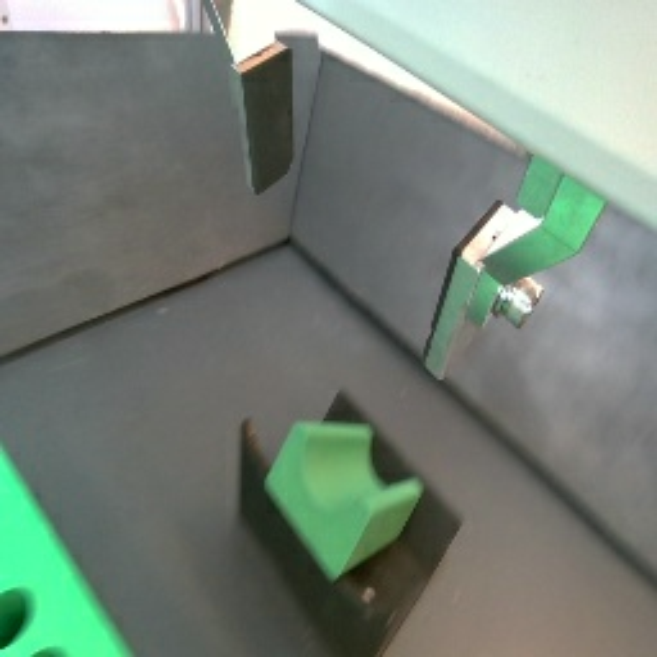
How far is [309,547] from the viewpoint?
0.228 meters

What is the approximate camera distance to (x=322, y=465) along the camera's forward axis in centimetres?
24.5

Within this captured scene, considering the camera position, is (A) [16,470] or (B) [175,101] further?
(B) [175,101]

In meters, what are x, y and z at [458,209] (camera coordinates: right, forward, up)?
(0.152, 0.443, 0.101)

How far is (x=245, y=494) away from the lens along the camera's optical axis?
27.4 cm

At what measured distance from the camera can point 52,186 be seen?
36.7cm

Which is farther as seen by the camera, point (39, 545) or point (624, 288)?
point (624, 288)

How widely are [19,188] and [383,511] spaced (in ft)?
1.211

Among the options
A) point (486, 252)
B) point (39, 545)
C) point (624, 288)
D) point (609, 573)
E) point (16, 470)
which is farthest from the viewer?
point (624, 288)

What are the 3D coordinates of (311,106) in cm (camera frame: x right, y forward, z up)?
(-1.3, 56.1, 23.6)

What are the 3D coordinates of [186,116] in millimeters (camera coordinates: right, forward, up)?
(-151, 449, 181)

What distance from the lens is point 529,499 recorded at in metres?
0.345

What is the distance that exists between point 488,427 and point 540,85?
14.19 inches

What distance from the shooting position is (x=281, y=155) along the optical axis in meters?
0.167

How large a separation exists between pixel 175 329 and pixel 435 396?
26.5 cm

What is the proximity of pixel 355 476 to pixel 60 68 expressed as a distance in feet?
1.284

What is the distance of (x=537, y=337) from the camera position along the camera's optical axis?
1.254 ft

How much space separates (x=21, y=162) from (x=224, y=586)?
0.326 metres

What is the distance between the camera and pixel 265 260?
0.501 m

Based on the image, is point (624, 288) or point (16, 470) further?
point (624, 288)

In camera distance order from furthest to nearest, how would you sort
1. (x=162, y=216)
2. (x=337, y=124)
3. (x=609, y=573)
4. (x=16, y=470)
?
1. (x=337, y=124)
2. (x=162, y=216)
3. (x=609, y=573)
4. (x=16, y=470)

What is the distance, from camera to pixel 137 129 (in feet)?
1.366

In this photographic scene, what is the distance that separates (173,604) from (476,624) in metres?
0.202
